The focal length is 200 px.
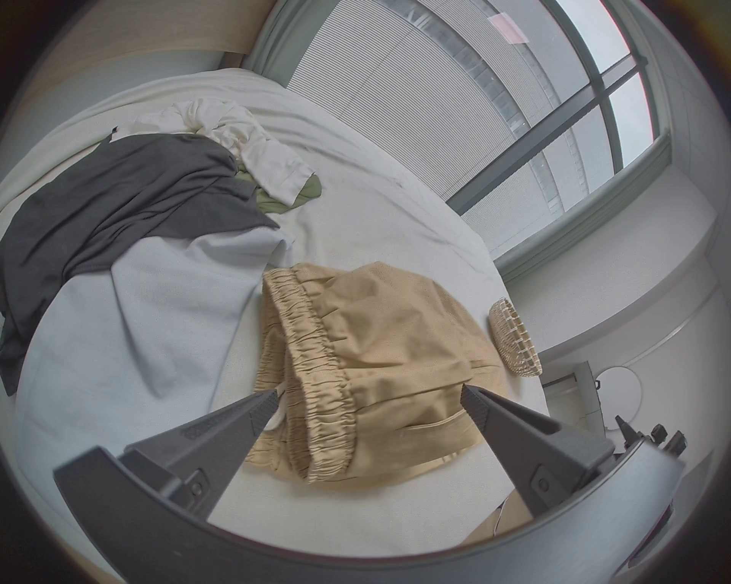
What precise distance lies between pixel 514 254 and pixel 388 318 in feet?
6.10

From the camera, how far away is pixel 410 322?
163 millimetres

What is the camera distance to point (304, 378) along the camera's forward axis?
0.11 m

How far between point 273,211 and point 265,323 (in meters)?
0.17

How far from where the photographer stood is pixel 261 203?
24.2 cm

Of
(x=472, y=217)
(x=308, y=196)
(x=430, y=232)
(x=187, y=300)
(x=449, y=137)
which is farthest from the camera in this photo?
(x=472, y=217)

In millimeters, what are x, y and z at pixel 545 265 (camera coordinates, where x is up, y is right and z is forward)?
(256, 1733, 1471)

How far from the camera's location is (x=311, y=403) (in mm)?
105

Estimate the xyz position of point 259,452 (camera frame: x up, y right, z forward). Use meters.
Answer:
(-0.114, -0.074, 0.105)

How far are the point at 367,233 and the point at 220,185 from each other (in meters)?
0.26

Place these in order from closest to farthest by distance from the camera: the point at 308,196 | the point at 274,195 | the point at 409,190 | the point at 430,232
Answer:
1. the point at 274,195
2. the point at 308,196
3. the point at 430,232
4. the point at 409,190

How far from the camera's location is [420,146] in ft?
3.37

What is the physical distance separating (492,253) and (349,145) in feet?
5.22

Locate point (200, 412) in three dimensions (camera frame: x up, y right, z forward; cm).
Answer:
(-8.9, -12.0, 10.4)

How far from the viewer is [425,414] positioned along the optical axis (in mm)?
116

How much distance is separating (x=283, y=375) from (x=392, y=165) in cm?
98.6

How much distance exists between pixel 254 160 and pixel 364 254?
9.15 inches

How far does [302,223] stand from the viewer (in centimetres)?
28.1

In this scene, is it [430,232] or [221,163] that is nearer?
[221,163]

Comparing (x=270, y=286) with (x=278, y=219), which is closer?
(x=270, y=286)

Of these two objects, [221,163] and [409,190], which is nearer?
[221,163]

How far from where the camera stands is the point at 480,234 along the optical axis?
1.44 metres

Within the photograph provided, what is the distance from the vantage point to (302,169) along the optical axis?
30.3 cm
